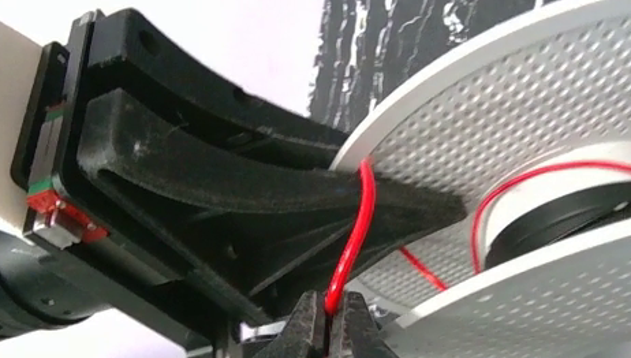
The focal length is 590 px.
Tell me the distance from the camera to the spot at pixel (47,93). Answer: 161 mm
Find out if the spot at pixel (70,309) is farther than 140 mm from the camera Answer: yes
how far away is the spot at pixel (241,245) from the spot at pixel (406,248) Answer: 61 mm
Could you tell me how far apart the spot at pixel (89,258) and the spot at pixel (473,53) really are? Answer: 112 mm
